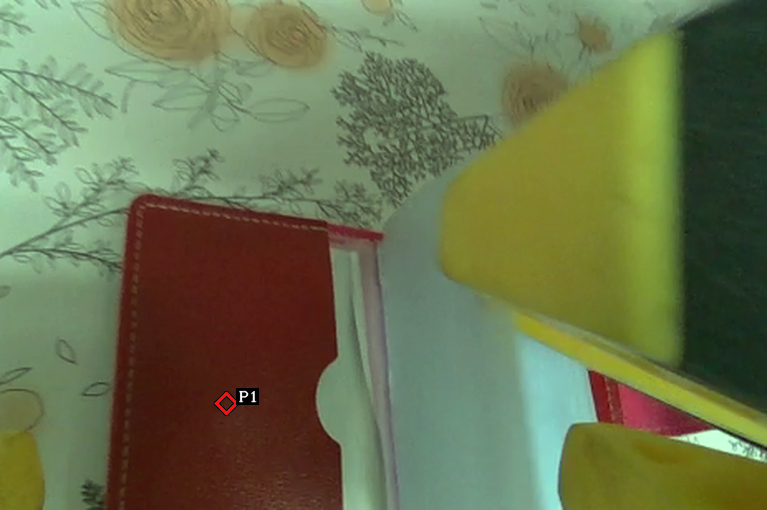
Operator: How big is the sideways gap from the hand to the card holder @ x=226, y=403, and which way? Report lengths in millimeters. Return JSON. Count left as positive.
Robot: {"left_mm": 18}
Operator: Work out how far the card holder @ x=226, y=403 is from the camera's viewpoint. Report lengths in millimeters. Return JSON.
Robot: {"answer_mm": 160}
